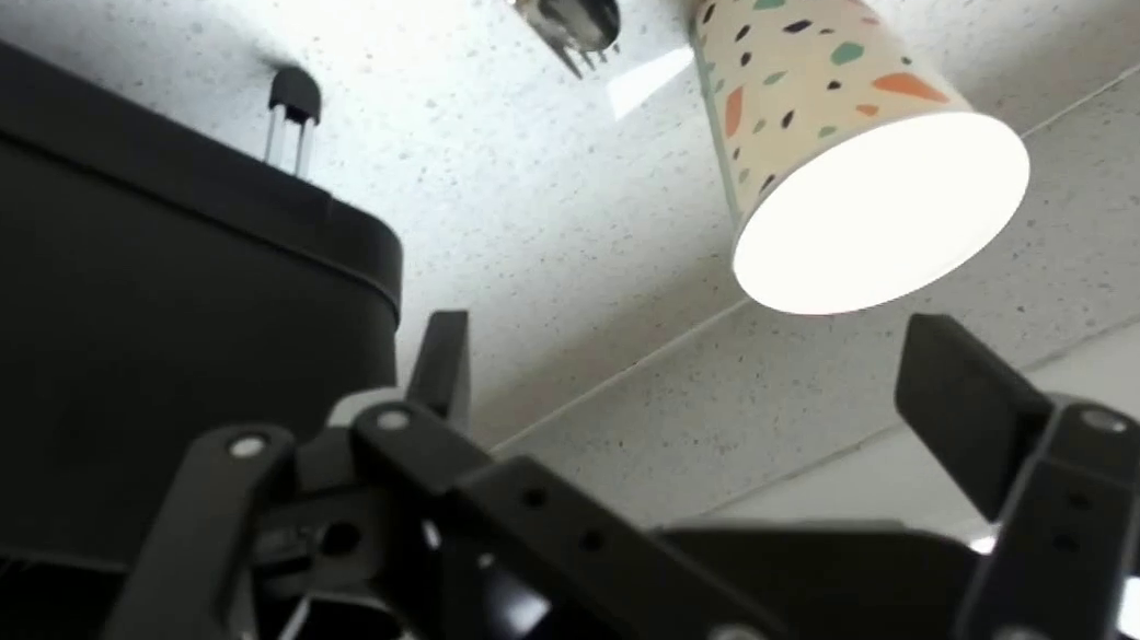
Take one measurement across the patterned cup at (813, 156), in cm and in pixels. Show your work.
Real size: about 7.8 cm
Opposite edges: (735, 245), (908, 49)
Size in the image = sqrt((908 - 735)^2 + (245 - 49)^2) = 261 px
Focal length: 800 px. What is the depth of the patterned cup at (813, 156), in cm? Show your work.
Distance from the camera = focal length * real size / size in the image = 800 * 7.8 / 261 = 23.9 cm
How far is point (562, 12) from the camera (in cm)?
27.2
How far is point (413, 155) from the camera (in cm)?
34.5
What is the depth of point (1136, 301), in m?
0.33
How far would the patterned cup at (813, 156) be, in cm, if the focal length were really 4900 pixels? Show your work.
Distance from the camera = focal length * real size / size in the image = 4900 * 7.8 / 261 = 146.4 cm
